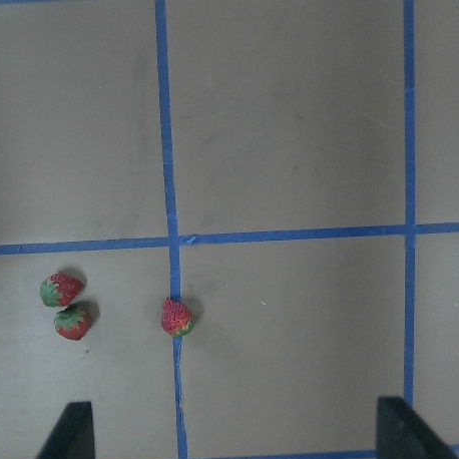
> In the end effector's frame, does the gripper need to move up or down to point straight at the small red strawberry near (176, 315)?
down
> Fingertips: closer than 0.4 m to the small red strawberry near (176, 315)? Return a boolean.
true
